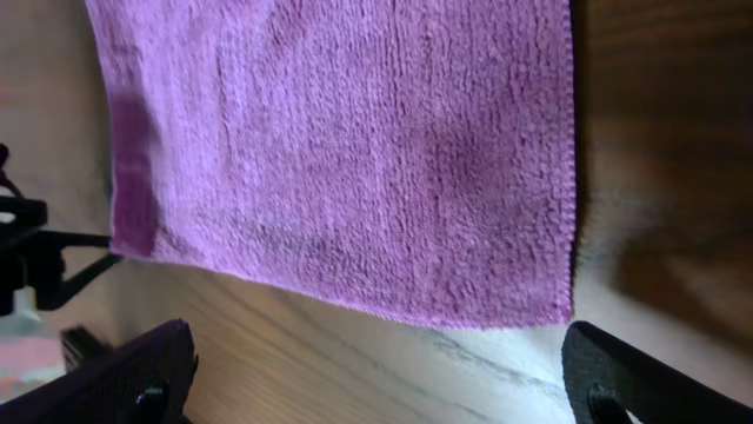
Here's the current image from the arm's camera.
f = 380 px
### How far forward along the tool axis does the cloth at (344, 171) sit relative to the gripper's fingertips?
7.6cm ahead.

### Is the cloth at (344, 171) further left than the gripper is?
Yes

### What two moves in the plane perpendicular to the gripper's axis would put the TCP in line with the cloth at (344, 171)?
You'd move 1.2cm to the left and 2.1cm up.

